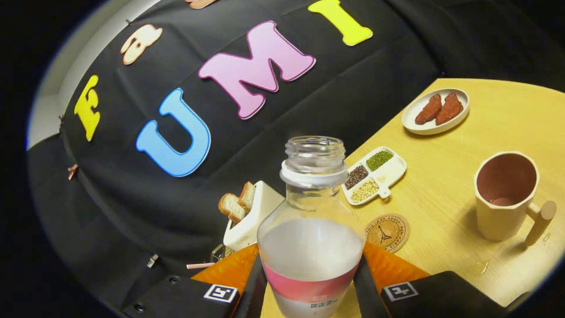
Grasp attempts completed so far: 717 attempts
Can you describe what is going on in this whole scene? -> A gripper is holding a clear, open bottle with a pink and white lower part above a light wooden table. On the table are a mug, a plate of reddish-brown food, a divided dish of small ingredients, a round coaster and a white toaster with bread in it. Behind them hangs a black cloth decorated with large colorful letters.
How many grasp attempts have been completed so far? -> So far, 717 grasp attempts have been completed.
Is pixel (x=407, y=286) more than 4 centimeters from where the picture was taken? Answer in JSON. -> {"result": true}
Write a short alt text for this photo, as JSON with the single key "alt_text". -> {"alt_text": "A gripper holds a clear open bottle over a wooden table with food and a mug, in front of a black cloth with colorful letters."}
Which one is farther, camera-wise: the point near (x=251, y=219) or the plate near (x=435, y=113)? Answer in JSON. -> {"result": "plate"}
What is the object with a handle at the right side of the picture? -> It is a light-colored mug with a reddish-brown inside.
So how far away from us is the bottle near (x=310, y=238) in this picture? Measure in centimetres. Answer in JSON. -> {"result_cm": 8.9}
